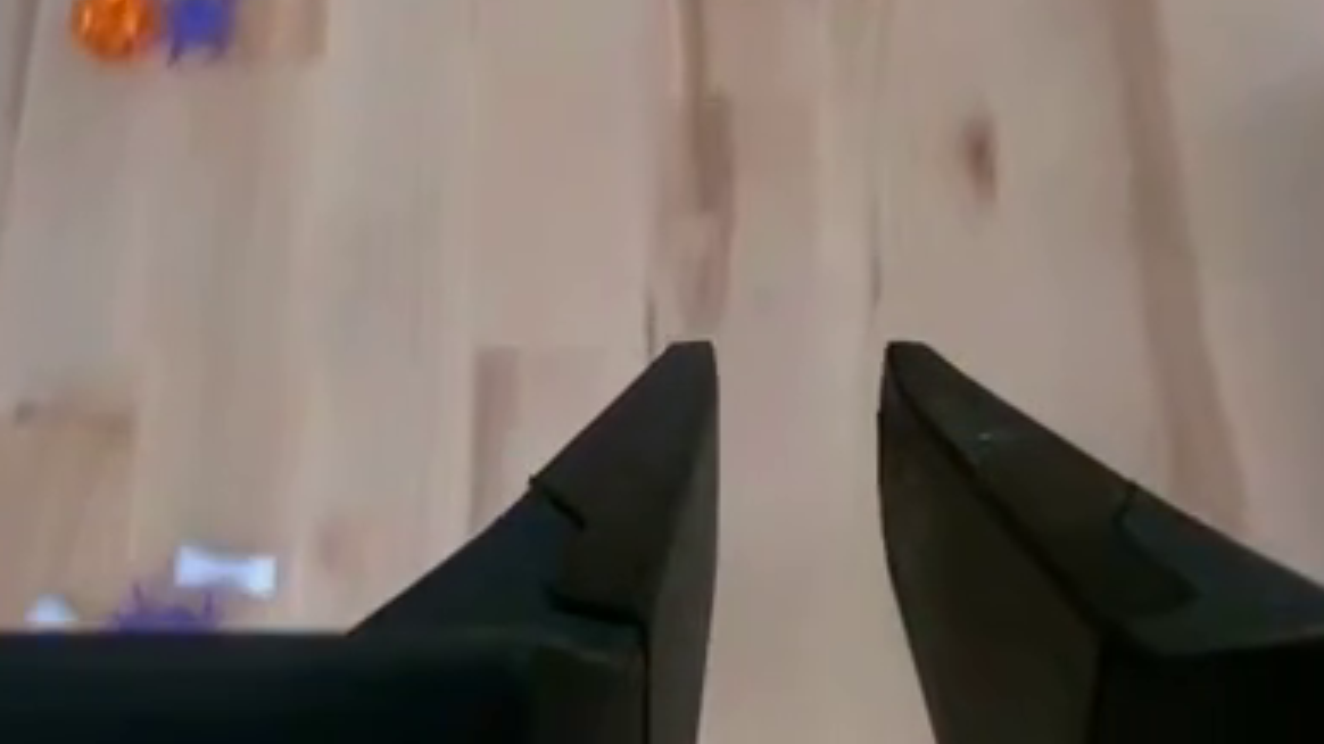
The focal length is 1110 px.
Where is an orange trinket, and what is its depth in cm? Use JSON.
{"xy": [117, 8], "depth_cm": 30.4}
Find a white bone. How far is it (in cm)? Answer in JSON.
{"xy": [209, 568], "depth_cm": 26.5}
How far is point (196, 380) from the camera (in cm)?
27.9
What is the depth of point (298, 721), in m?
0.035
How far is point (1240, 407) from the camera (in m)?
0.252
